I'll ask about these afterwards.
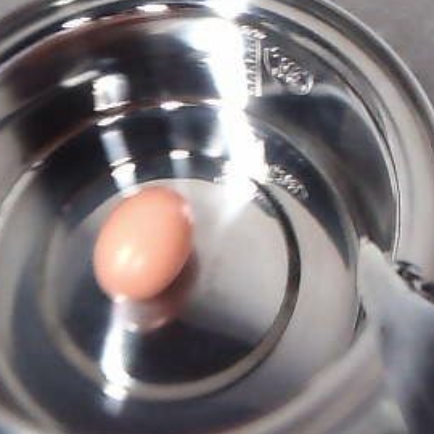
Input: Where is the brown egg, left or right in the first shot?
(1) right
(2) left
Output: (2) left
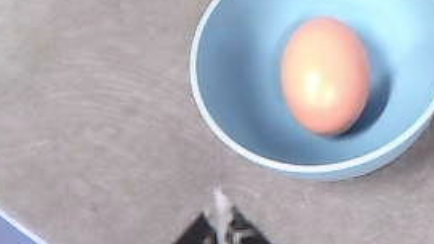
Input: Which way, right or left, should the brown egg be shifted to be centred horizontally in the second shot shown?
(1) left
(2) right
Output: (1) left
